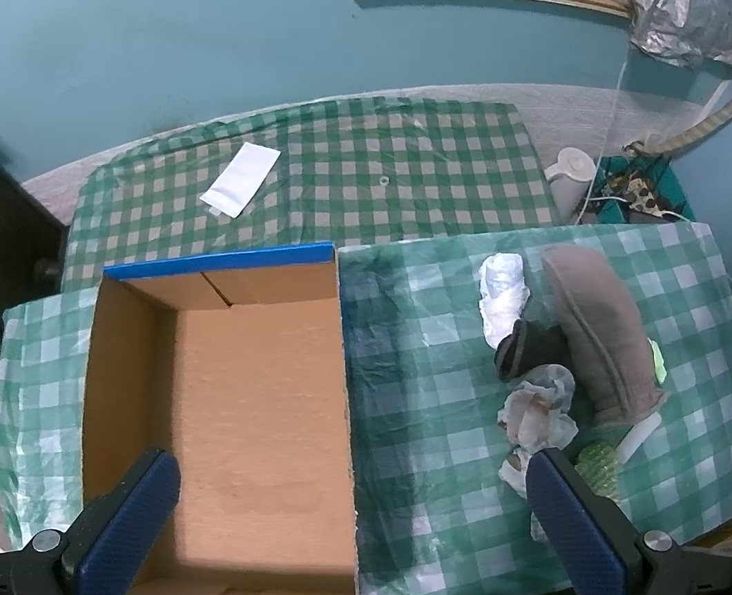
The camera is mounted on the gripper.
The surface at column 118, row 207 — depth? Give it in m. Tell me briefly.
That's 0.913 meters.
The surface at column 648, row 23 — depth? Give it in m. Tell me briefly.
That's 0.561 meters.
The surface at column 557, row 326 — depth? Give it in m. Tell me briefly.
That's 0.402 meters.
